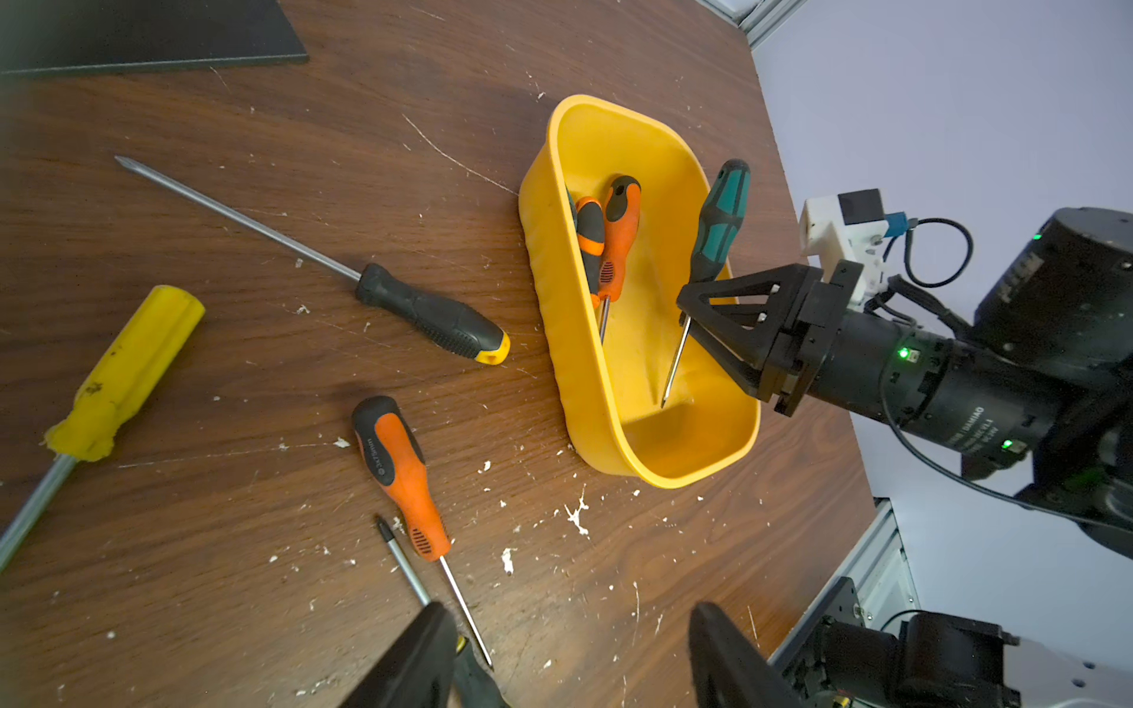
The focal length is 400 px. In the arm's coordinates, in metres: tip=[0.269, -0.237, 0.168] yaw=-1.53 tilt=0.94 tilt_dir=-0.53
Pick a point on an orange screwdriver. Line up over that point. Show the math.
Orange screwdriver: pixel (402, 472)
Spot straight below the gripper: (402, 552)
Offset right in the picture ~ -0.009 m
Offset up in the picture ~ 0.035 m
Picture right, in the arm's axes = (cos(yaw), sin(yaw)) = (cos(-1.53), sin(-1.53)) = (0.041, -0.999)
Picture up, in the arm's axes = (-sin(yaw), cos(yaw)) = (0.999, 0.041)
Move = offset right * picture right + offset up * picture up = -0.009 * (0.041, -0.999) + 0.035 * (0.999, 0.041) = (0.035, 0.010) m
Goal = tip + move = (0.269, -0.237) + (0.035, 0.010) = (0.304, -0.227) m
Distance to move = sqrt(0.035**2 + 0.010**2) = 0.036 m
Lined up before the move (within 0.02 m)? 0.036 >= 0.02, so no
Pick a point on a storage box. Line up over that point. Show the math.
Storage box: pixel (544, 257)
Spot straight below the gripper: (402, 552)
Offset right in the picture ~ 0.064 m
Offset up in the picture ~ 0.168 m
Picture right, in the arm's axes = (cos(yaw), sin(yaw)) = (cos(-1.53), sin(-1.53)) = (0.041, -0.999)
Picture up, in the arm's axes = (-sin(yaw), cos(yaw)) = (0.999, 0.041)
Move = offset right * picture right + offset up * picture up = 0.064 * (0.041, -0.999) + 0.168 * (0.999, 0.041) = (0.170, -0.057) m
Goal = tip + move = (0.269, -0.237) + (0.170, -0.057) = (0.439, -0.294) m
Distance to move = sqrt(0.170**2 + (-0.057)**2) = 0.179 m
Lined up before the move (within 0.02 m)? 0.179 >= 0.02, so no
